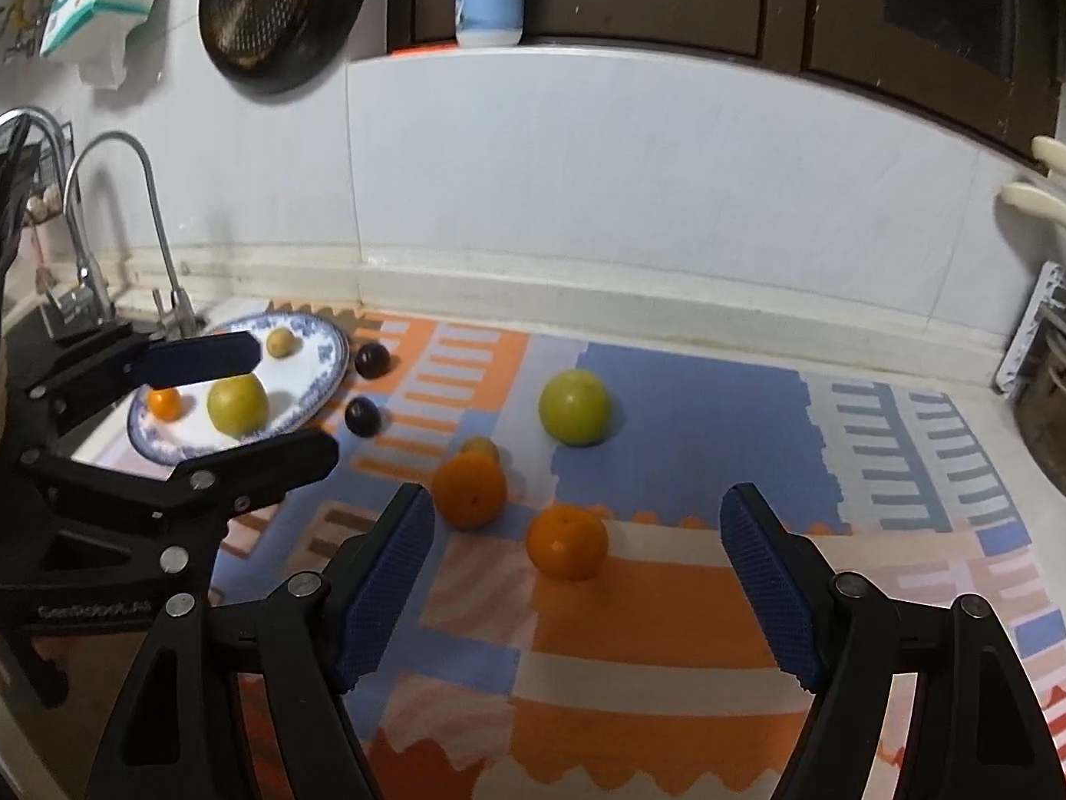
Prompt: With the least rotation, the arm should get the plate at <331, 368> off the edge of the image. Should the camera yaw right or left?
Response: right

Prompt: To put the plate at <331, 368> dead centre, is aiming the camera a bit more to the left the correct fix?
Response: yes

